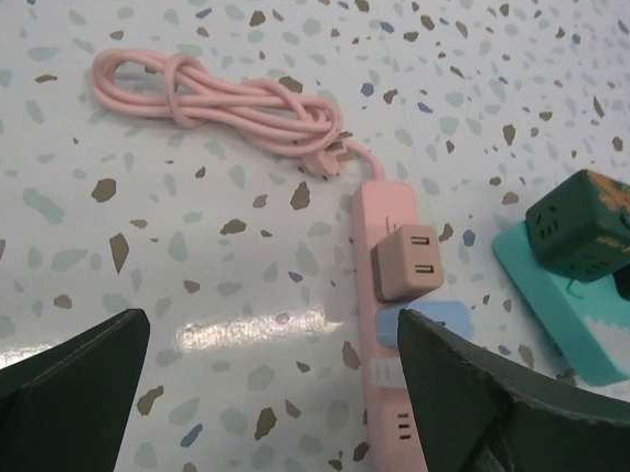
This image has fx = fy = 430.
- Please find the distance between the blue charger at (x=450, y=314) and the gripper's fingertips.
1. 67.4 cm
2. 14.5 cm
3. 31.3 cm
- 2. 14.5 cm
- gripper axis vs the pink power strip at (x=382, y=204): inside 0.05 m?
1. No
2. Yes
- 1. No
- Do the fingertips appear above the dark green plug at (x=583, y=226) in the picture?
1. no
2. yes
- 1. no
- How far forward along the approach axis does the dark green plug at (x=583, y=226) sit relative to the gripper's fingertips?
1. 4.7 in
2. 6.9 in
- 1. 4.7 in
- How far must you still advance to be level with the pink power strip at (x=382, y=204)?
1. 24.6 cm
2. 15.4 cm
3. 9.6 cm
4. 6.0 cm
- 2. 15.4 cm
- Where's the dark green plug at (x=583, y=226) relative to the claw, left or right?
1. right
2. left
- 1. right
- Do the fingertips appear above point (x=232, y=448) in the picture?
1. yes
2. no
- 1. yes
